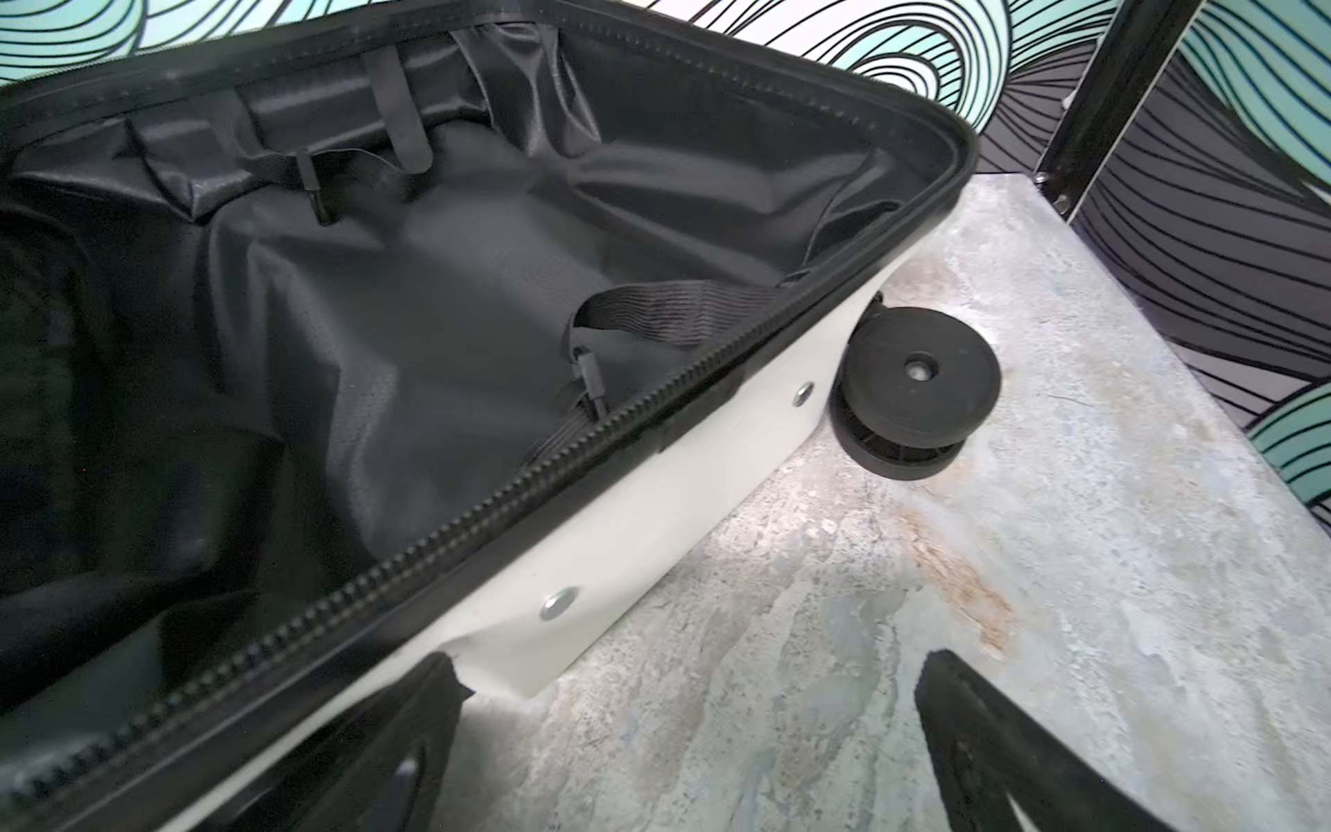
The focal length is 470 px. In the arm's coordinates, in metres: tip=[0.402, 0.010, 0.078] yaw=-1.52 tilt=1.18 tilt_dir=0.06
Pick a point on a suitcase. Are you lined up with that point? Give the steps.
Suitcase: pixel (446, 275)
Going straight down, the gripper lands at: (678, 743)
Gap right in the picture ≈ -0.129 m
Gap up in the picture ≈ 0.199 m
Picture right, in the arm's axes = (cos(yaw), sin(yaw)) = (cos(-1.52), sin(-1.52)) = (0.051, -0.999)
Picture up, in the arm's axes = (-sin(yaw), cos(yaw)) = (0.999, 0.051)
Move = gap right × picture right + gap up × picture up = -0.129 × (0.051, -0.999) + 0.199 × (0.999, 0.051) = (0.192, 0.139) m
New position = tip + move = (0.402, 0.010) + (0.192, 0.139) = (0.594, 0.149) m
Length of the move = √(0.192² + 0.139²) = 0.237 m
Lined up (within 0.02 m)? 0.237 ≥ 0.02, so no
